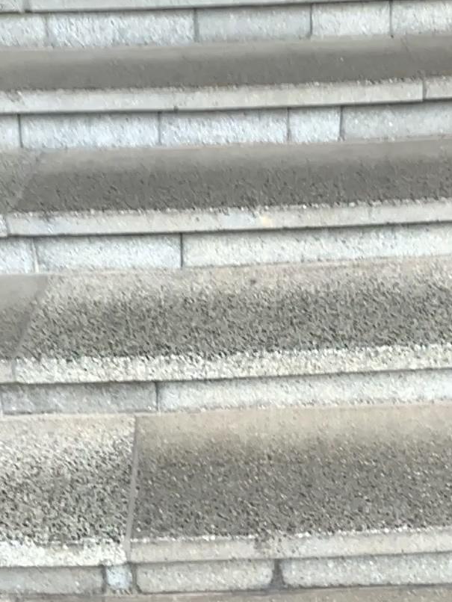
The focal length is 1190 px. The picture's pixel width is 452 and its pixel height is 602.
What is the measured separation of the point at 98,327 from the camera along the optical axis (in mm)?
2170

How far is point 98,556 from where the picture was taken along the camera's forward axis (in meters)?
1.82

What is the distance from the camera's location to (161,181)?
7.83ft

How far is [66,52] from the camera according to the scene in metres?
2.69

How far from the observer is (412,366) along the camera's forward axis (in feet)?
6.87

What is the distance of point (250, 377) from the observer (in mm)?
2112

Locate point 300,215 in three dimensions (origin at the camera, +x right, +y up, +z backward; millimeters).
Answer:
(147, 169, -2331)

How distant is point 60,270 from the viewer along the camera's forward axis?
2.28 meters

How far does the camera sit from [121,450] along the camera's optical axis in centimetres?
201

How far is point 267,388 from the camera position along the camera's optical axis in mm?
2118
